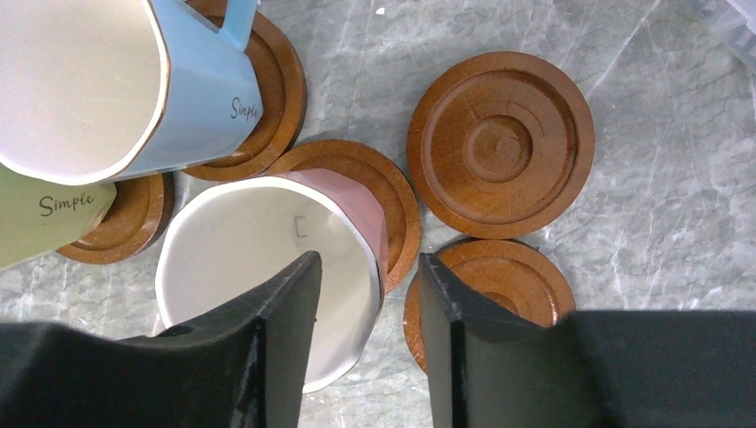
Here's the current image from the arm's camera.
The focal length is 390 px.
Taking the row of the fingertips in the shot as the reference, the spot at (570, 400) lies below it.
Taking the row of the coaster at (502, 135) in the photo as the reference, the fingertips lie below it.
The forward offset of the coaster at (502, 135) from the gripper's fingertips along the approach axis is 10.3 cm.
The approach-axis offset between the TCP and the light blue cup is 8.4 cm.
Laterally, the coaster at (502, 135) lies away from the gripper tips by 7.6 cm right.
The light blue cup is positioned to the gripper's left.
